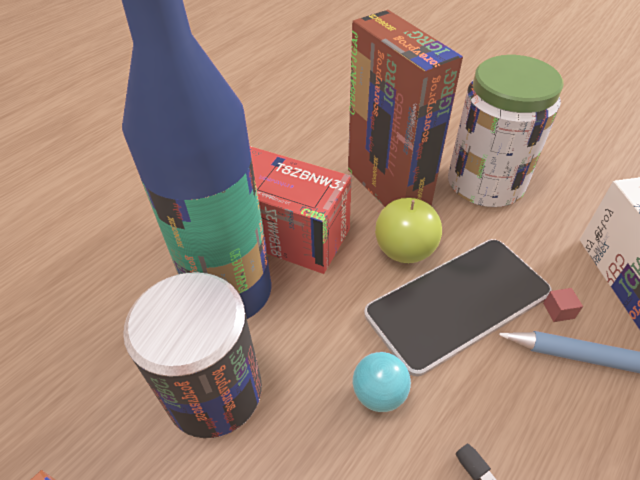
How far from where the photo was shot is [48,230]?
0.506m

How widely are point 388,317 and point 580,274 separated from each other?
0.188m

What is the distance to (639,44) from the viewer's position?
72.7cm

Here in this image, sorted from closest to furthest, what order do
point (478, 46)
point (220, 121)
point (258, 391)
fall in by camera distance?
point (220, 121)
point (258, 391)
point (478, 46)

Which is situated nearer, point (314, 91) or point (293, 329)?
point (293, 329)

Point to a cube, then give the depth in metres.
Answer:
[562,305], 0.412 metres

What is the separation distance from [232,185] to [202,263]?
0.240ft

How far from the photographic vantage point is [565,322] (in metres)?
0.424

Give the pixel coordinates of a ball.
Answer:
(381, 382)

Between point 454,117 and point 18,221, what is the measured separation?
1.669 ft

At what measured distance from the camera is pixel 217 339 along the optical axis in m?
0.295

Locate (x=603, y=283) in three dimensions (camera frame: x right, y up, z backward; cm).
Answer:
(25.6, -3.9, -44.9)

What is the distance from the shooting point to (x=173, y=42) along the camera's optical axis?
26.3cm

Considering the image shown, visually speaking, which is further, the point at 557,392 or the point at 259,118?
the point at 259,118

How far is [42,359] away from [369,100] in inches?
14.17

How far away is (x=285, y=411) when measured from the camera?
378 millimetres

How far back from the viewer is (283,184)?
1.434 ft

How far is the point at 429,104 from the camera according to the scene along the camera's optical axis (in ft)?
1.321

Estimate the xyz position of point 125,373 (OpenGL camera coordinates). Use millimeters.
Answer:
(-157, -108, -401)
